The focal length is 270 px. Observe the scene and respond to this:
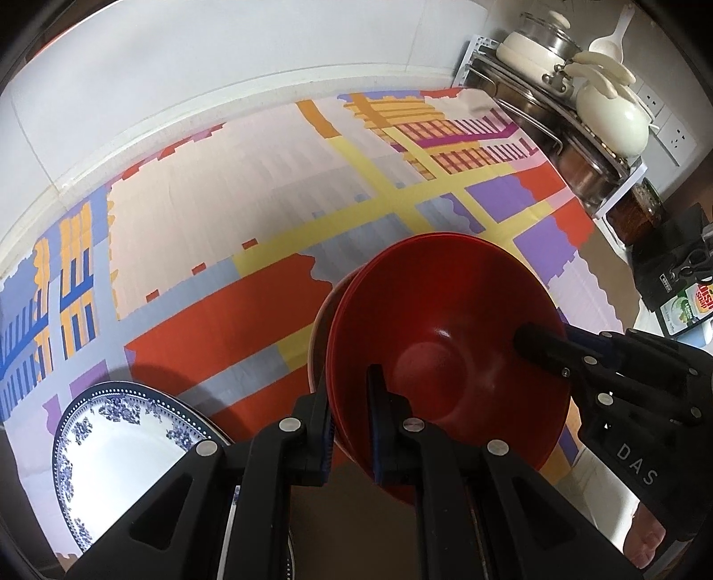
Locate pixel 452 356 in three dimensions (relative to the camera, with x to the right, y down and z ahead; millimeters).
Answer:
(58, 31, 152)

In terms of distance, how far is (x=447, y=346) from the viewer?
0.502ft

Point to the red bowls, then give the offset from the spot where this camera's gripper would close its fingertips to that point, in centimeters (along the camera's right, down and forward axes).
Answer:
(446, 353), offset (5.4, -0.6, 2.2)

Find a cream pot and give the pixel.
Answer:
(612, 118)

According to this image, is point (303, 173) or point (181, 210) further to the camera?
point (303, 173)

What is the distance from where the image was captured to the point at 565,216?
320mm

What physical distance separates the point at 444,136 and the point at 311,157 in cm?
21.3

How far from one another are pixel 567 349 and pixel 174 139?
0.419 metres

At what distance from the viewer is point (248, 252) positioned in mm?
215

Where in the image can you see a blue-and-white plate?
[129,451]

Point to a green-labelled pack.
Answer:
(686, 307)

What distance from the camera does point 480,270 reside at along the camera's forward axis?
131mm

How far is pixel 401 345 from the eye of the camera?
5.75 inches

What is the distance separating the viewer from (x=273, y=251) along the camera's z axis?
8.61 inches

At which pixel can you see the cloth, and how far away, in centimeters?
(231, 205), 23.2 centimeters

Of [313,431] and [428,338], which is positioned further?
[428,338]

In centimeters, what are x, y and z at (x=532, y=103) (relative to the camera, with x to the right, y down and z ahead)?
(32.1, -35.9, 31.4)

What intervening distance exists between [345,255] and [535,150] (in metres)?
0.450

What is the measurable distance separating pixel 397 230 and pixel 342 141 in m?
0.148

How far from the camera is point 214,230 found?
0.219 meters

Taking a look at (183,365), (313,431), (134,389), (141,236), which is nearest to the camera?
(313,431)

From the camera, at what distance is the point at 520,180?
330 mm
